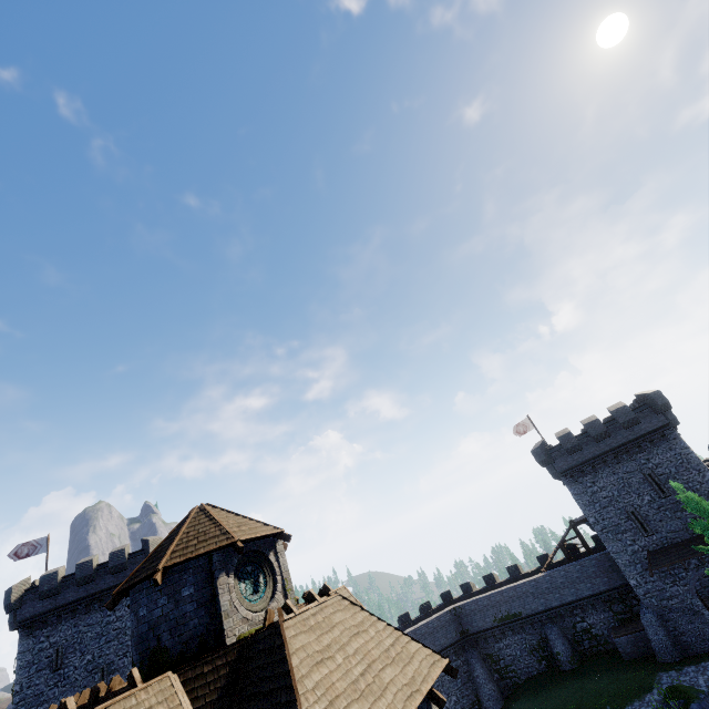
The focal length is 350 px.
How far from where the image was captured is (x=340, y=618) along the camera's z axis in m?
11.6

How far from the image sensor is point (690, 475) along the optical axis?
28.8m

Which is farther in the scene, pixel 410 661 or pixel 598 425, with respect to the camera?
pixel 598 425

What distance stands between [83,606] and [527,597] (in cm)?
4042

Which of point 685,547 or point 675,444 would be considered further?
point 675,444

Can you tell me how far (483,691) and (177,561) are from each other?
37.9m

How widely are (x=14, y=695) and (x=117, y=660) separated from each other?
22.4ft

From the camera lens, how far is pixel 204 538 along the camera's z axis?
42.0 feet

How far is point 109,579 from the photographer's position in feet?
102

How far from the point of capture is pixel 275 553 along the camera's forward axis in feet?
47.0

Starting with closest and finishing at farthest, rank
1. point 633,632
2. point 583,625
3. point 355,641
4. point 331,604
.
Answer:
point 355,641 < point 331,604 < point 633,632 < point 583,625

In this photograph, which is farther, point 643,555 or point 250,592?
point 643,555

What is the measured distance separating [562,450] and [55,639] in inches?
1823

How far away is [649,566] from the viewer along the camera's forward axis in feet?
92.6

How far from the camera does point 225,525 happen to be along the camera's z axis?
13.4 metres

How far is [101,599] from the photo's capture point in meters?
30.6

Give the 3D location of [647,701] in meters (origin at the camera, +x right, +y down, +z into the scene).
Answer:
(21.25, 25.18, 25.70)

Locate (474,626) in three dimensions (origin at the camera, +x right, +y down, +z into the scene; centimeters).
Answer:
(1233, 2791, 3638)

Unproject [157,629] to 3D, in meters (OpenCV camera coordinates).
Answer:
(-6.21, 8.70, 11.20)

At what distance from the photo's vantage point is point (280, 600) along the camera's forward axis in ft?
43.7

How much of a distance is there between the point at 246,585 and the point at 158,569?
3076 mm

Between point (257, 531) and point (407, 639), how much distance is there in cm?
651

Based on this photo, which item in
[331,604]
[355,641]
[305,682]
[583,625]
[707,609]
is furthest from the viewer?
[583,625]
